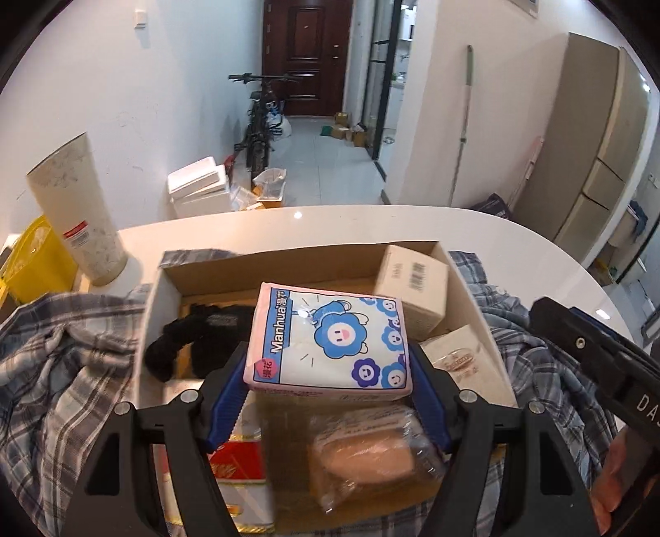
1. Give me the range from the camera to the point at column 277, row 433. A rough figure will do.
12 centimetres
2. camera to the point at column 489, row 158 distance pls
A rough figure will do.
118 centimetres
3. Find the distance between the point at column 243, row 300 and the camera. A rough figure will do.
20 centimetres
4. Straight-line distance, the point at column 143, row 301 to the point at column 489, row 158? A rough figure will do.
167 centimetres
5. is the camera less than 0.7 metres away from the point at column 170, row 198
nope
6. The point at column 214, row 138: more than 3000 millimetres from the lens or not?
nope
